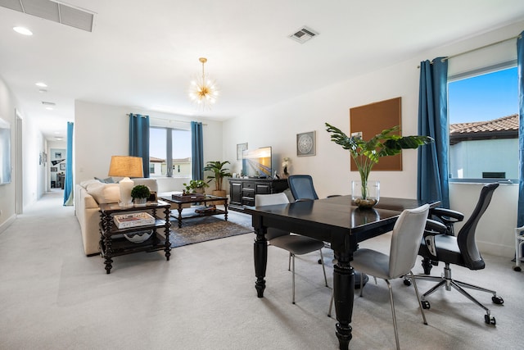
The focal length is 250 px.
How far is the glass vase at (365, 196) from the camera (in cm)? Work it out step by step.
Edges: (351, 194), (379, 194)
Physical size ≈ 25.0 cm
Apparent size = 379 - 351 = 28 px
Depth = focal length * physical size / apparent size = 250 * 25.0 / 28 = 223.2 cm
